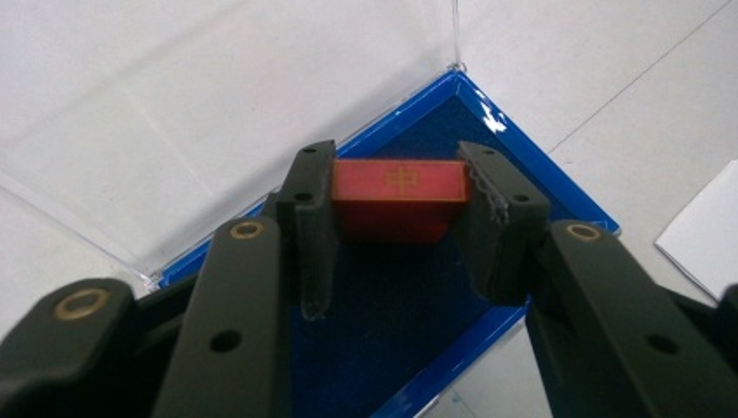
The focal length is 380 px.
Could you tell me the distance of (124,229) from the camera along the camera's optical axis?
14.4cm

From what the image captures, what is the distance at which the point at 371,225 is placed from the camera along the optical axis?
0.381 ft

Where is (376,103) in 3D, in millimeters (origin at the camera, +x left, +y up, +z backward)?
(-3, 45, -161)

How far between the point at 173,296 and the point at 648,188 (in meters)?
0.169

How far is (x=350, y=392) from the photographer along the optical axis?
11.3cm

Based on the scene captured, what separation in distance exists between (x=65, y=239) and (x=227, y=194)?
0.063m

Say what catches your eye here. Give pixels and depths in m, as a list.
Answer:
- red block [401,199]: 0.100 m
- blue tray [557,187]: 0.133 m

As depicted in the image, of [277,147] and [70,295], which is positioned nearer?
[70,295]

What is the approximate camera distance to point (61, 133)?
0.156 meters

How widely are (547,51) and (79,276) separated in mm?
213

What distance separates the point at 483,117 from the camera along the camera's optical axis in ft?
0.465

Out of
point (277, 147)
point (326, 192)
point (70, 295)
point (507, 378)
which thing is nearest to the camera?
point (70, 295)

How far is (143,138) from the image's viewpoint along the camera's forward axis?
0.510 ft

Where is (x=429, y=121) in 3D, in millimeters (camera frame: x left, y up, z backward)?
(-22, 33, -142)

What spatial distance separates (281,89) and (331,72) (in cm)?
2.3

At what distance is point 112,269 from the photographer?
5.47 inches

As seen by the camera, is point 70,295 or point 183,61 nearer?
point 70,295

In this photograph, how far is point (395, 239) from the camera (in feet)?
0.414
